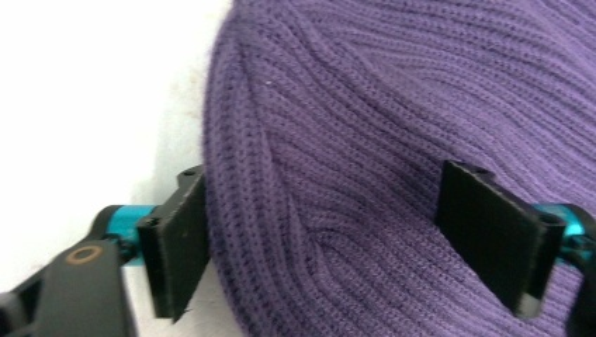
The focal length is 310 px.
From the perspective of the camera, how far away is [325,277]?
0.09m

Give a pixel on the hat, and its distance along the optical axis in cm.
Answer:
(392, 127), 9.1 cm

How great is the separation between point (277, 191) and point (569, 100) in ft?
0.33

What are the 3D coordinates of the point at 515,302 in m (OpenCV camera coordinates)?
(0.048, 0.030, 0.067)

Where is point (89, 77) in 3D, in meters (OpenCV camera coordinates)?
(-0.065, -0.028, 0.094)

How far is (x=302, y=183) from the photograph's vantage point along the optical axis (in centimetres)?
9.0

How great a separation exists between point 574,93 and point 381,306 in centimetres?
9.3

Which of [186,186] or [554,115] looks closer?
[186,186]

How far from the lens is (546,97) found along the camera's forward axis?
99 mm

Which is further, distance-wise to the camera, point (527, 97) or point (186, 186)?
point (527, 97)

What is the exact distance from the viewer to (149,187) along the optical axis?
8.4cm

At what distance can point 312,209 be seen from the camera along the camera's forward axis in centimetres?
9.1

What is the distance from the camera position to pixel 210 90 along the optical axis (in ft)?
0.28

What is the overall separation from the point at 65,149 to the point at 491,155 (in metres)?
0.13

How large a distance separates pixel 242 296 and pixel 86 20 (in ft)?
0.32

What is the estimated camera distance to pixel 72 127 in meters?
0.09

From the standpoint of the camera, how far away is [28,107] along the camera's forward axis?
91 millimetres
